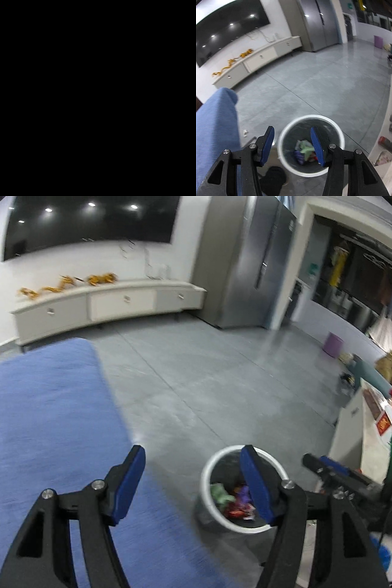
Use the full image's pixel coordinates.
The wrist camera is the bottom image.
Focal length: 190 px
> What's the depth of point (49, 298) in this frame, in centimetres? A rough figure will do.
88 centimetres.
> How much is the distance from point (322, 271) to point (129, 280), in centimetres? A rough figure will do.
340 centimetres.
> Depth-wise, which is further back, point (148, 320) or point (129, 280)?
Point (148, 320).
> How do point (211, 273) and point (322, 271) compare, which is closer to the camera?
Point (211, 273).
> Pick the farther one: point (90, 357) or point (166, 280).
Point (166, 280).
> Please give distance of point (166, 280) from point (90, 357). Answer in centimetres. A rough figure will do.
173 centimetres.
